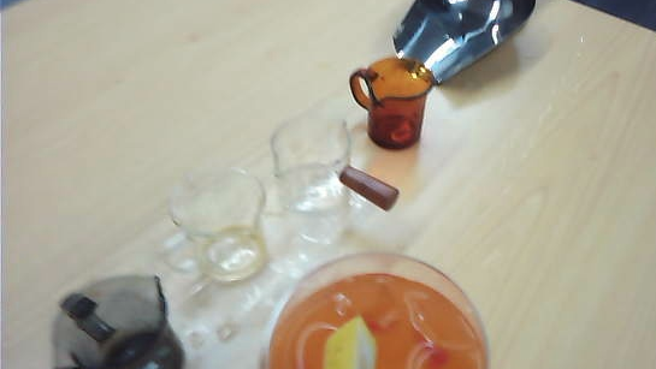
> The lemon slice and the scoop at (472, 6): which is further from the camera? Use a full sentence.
Between the lemon slice and the scoop at (472, 6), the object deeper in the scene is the scoop.
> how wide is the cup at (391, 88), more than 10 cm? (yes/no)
no
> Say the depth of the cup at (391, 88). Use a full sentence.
The range from the camera to the cup at (391, 88) is 47.0 cm.
